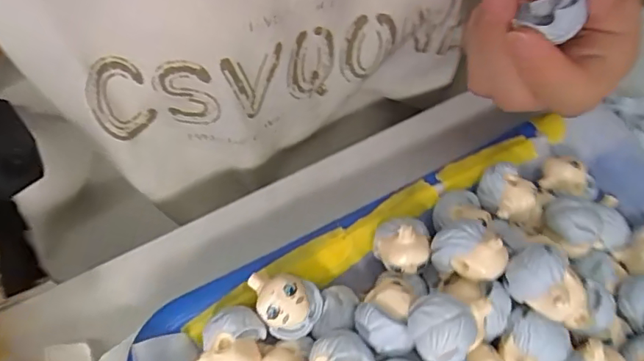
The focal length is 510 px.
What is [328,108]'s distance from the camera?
0.985 feet

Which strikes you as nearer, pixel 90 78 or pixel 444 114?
pixel 90 78

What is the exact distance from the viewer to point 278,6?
0.747ft

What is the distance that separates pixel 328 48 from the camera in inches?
10.31

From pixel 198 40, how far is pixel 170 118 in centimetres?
5.7

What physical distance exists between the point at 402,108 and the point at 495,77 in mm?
151

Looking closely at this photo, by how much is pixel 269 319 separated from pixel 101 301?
91 mm

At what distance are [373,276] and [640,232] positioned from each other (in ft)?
0.40

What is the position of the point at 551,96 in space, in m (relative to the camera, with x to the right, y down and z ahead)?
(0.087, -0.032, 0.192)

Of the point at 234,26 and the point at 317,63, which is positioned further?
the point at 317,63

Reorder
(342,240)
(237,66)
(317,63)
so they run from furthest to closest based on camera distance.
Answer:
(317,63) > (237,66) > (342,240)

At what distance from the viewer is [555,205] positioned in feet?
0.73

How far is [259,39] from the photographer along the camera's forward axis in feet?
0.77

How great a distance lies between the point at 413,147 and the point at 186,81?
124 mm

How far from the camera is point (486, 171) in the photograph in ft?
0.75

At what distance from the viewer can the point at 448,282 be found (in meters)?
0.20

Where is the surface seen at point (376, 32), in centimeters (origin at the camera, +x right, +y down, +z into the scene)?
(2.8, -7.7, 26.2)

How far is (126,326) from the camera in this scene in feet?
0.72

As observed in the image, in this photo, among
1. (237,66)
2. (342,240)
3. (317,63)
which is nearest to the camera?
(342,240)

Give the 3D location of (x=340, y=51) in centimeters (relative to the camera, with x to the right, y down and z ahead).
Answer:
(1.0, -6.8, 26.7)

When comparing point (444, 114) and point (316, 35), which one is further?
point (444, 114)

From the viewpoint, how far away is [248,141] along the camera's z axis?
281 millimetres

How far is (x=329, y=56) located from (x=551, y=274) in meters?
0.15
